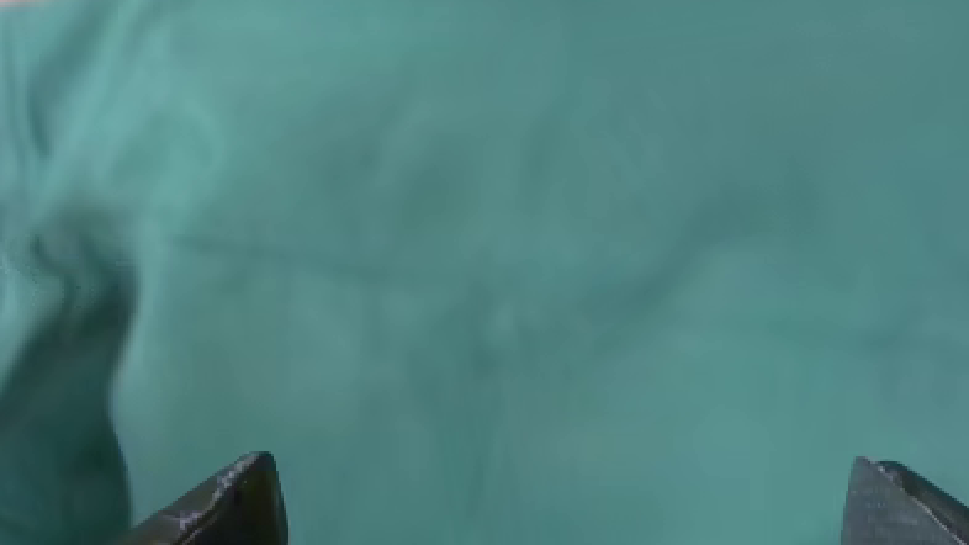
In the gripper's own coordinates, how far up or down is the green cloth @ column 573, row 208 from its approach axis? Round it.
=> The up/down move of the end effector in its own frame that lines it up with the green cloth @ column 573, row 208 is 0.03 metres down.
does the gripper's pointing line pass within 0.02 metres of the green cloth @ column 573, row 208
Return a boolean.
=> false
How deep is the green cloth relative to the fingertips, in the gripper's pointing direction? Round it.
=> Measured along the approach axis, the fingertips are short of the green cloth by 0.15 metres.
